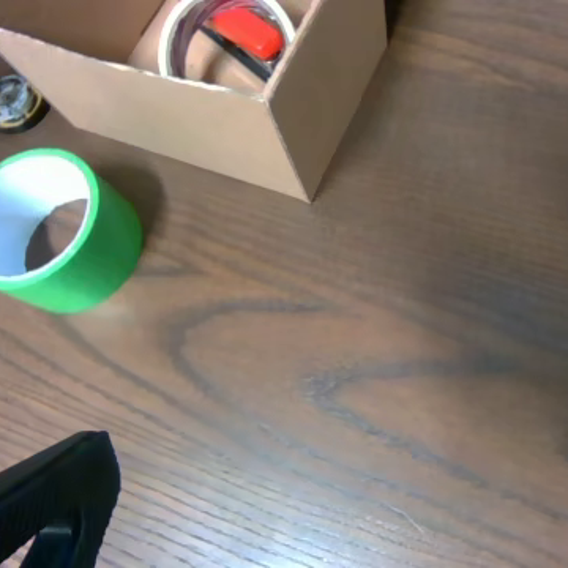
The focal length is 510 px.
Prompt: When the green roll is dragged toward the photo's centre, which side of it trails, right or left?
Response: Left

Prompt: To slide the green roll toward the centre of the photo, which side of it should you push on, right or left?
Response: Left

